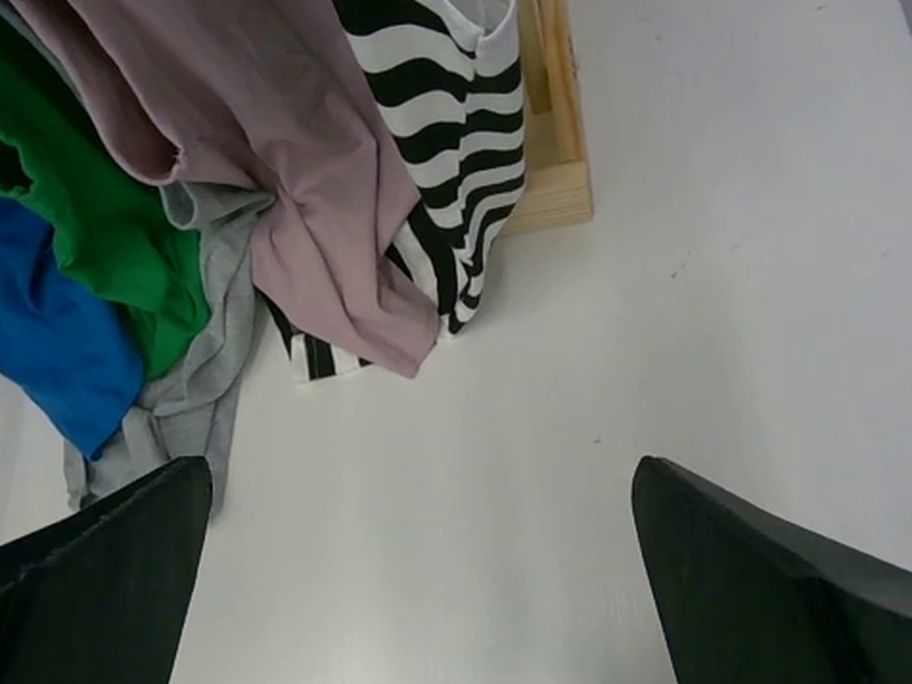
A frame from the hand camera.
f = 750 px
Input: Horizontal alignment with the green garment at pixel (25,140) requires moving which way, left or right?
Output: left
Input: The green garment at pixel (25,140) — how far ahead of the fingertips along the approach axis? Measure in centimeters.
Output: approx. 25.2cm
